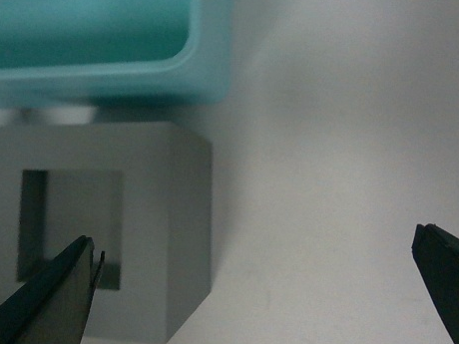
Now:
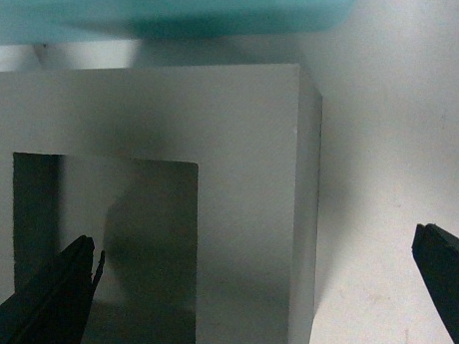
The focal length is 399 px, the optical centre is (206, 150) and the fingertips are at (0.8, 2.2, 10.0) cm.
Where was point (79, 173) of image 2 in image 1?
[57, 180]
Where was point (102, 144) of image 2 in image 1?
[72, 163]
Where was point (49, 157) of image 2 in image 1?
[41, 171]
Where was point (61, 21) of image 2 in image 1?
[45, 97]
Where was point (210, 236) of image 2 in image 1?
[129, 216]
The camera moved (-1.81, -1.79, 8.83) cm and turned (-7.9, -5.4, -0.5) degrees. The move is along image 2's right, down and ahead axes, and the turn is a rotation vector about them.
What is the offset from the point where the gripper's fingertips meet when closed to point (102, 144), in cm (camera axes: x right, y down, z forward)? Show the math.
Match in image 1: (72, 163)
Lens distortion: small
With the camera's turn undone = (72, 163) rotated by (7.9, 5.4, 0.5) degrees = (112, 107)
Parallax in y = 107 - 144 = -37 px
Pixels from centre = 107 - 150 = -43 px
Depth = (focal length × move down - pixels from centre × move ahead) / parallax = (399 × (-1.79) - (-43) × 8.83) / (-37) = (-714.21 - (-379.69)) / (-37) = -334.52 / (-37) = 9.0 cm
Right of the camera = (x - centre x) × depth / focal length = (102 - 206) × 9.0 / 399 = -2.3 cm
Down from the camera = (y - centre y) × depth / focal length = (144 - 150) × 9.0 / 399 = -0.1 cm
From the fingertips = (right, down, depth) - fingertips = (-2.3, -0.1, 9.0) - (0.8, 2.2, 10.0) = (-3.1, -2.3, -1.0) cm
Would the fingertips close on that exact spot? no
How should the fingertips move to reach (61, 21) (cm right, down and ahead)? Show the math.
Match in image 1: (45, 97)
Lens distortion: small
With the camera's turn undone = (45, 97) rotated by (7.9, 5.4, 0.5) degrees = (84, 41)
Parallax in x = 84 - 61 = 23 px
Pixels from centre = 84 - 206 = -122 px
Depth = (focal length × move right - pixels from centre × move ahead) / parallax = (399 × (-1.81) - (-122) × 8.83) / 23 = (-722.19 - (-1077.26)) / 23 = 355.07 / 23 = 15.4 cm
Right of the camera = (x - centre x) × depth / focal length = (61 - 206) × 15.4 / 399 = -5.6 cm
Down from the camera = (y - centre y) × depth / focal length = (21 - 150) × 15.4 / 399 = -5.0 cm
From the fingertips = (right, down, depth) - fingertips = (-5.6, -5.0, 15.4) - (0.8, 2.2, 10.0) = (-6.4, -7.2, 5.4) cm
Would the fingertips close on that exact spot? no
